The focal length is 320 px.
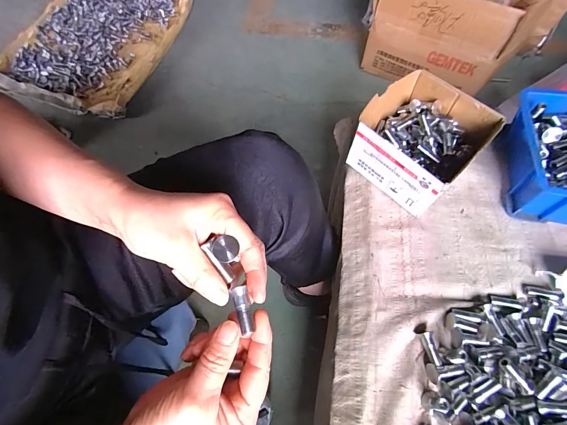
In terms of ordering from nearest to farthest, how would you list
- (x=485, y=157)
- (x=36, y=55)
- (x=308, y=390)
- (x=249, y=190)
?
(x=249, y=190) → (x=485, y=157) → (x=308, y=390) → (x=36, y=55)

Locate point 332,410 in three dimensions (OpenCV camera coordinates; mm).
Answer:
(53, 211, 337)

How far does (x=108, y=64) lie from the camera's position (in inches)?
40.53

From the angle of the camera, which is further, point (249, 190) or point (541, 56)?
point (541, 56)

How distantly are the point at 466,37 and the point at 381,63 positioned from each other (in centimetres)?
23.4

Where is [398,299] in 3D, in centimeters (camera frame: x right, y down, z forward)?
(13.6, 10.3, 37.4)

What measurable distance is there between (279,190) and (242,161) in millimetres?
44

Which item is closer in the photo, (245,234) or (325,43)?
(245,234)

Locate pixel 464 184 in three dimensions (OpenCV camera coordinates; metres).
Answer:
(0.262, -0.040, 0.458)

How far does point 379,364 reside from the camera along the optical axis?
33.4 centimetres

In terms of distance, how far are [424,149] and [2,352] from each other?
46.0cm

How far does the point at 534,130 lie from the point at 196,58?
3.305ft

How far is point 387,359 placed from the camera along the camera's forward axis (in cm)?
33.6

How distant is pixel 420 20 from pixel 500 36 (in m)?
0.200

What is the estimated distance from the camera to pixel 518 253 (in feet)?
1.320

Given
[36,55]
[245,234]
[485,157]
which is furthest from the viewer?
[36,55]

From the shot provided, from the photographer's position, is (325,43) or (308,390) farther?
(325,43)

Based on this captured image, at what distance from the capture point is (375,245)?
40.1 cm

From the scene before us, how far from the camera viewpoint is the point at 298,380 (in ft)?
1.986

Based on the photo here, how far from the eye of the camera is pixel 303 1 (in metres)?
1.314

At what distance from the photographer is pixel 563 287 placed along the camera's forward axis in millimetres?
372

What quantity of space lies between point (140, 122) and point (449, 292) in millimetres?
899

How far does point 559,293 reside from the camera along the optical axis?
1.203 ft
